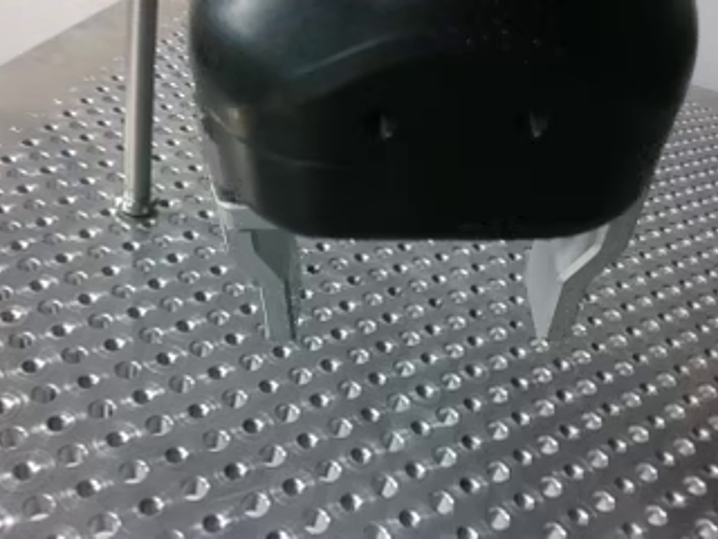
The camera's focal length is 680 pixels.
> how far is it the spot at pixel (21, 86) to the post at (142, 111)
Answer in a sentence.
A straight line from the spot at pixel (21, 86) to the post at (142, 111) would be 15.2 cm long.
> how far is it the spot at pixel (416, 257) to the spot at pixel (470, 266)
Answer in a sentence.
A straight line from the spot at pixel (416, 257) to the spot at pixel (470, 266) would be 2.9 cm long.
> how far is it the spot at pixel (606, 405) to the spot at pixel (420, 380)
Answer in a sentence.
A straight line from the spot at pixel (606, 405) to the spot at pixel (420, 380) would be 8.4 cm long.
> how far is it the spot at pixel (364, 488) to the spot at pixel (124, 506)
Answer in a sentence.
A straight line from the spot at pixel (364, 488) to the spot at pixel (124, 506) would be 7.7 cm long.
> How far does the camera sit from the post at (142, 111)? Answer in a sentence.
From the viewpoint of this photo, the post at (142, 111) is 29.8 cm away.
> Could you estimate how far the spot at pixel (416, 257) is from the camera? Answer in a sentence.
The spot at pixel (416, 257) lies at roughly 34.9 cm from the camera.
